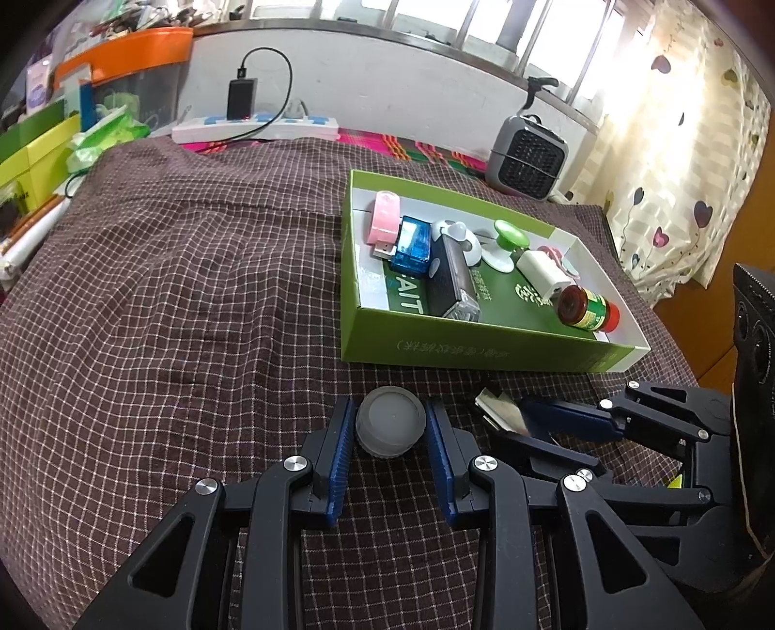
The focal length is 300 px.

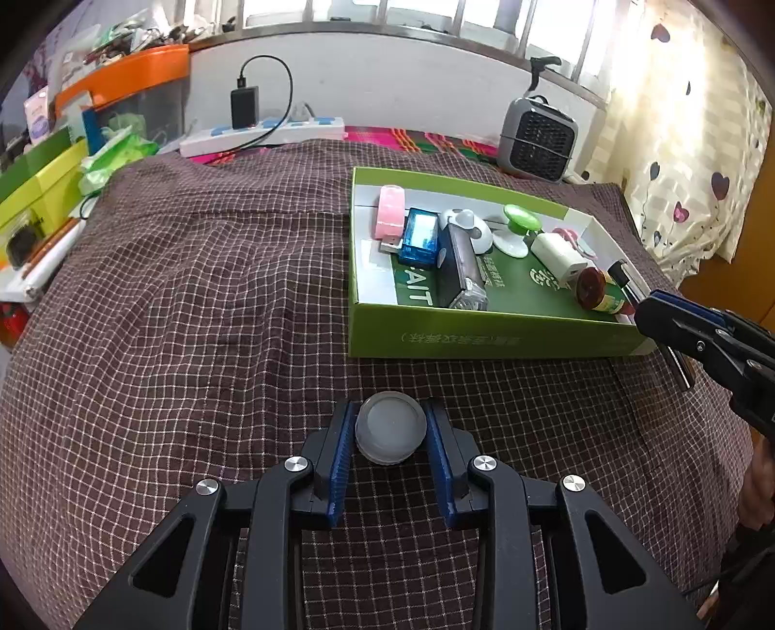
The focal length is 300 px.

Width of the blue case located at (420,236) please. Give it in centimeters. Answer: 2.1cm
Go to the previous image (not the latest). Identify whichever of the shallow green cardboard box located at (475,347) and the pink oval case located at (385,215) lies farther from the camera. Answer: The pink oval case
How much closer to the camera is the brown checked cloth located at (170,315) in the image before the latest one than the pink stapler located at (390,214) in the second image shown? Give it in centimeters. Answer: 5.7cm
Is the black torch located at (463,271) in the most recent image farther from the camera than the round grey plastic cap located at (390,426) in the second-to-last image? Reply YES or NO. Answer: YES
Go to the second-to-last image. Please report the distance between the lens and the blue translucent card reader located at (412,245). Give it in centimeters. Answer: 18.2cm
